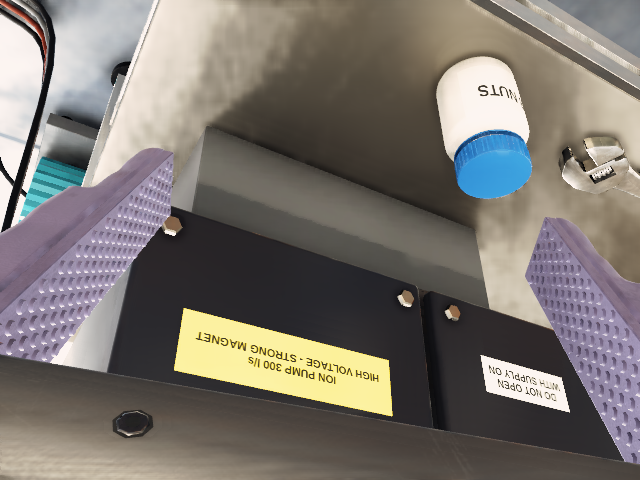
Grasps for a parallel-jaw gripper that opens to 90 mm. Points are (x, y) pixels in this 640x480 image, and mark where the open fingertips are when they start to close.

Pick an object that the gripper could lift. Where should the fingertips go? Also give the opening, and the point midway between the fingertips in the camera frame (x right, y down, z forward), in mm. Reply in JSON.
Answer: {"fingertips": [[433, 154], [542, 126]], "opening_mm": 78, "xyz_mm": [120, -72, 426]}

